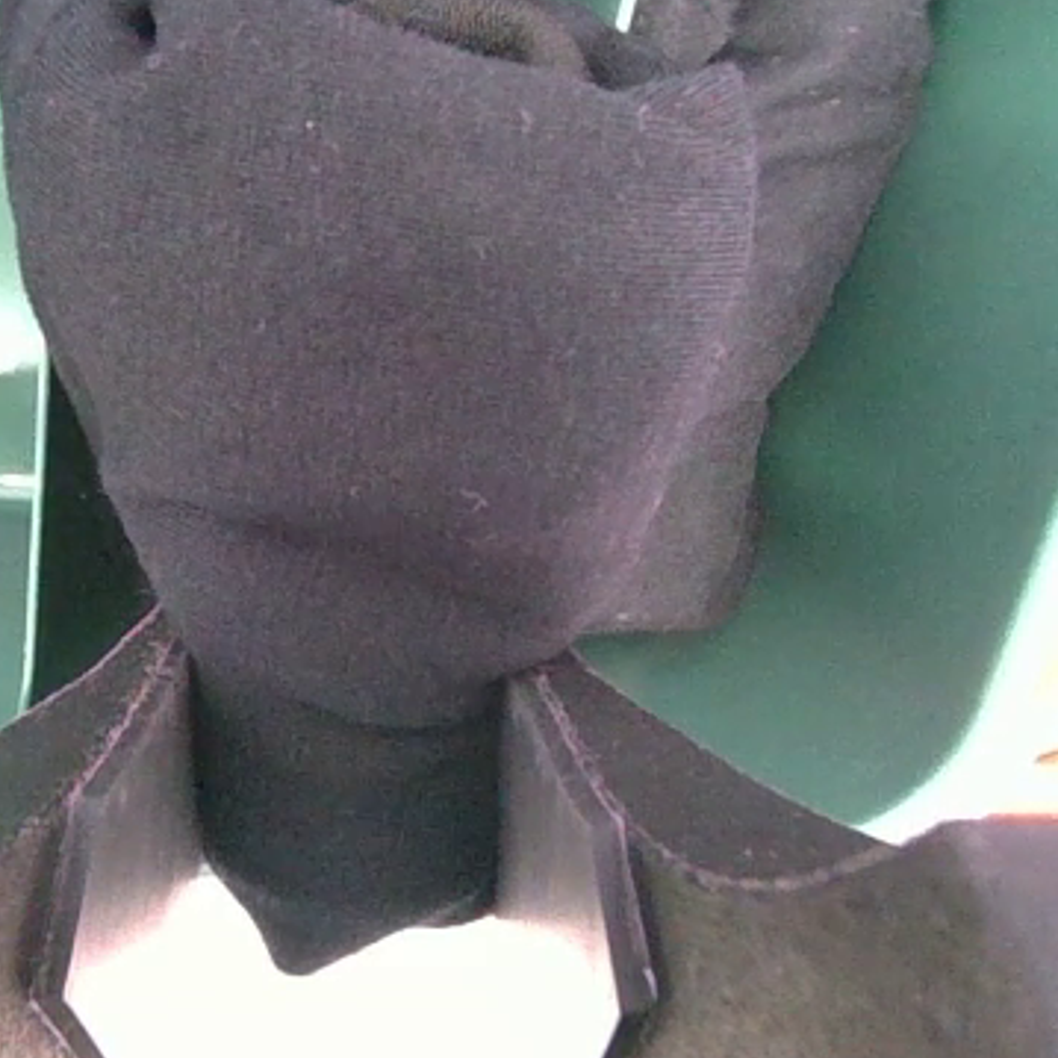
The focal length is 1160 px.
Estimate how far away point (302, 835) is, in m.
0.119
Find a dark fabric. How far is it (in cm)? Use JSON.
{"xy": [387, 293], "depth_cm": 8.9}
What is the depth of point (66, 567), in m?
0.153
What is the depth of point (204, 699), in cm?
11.3
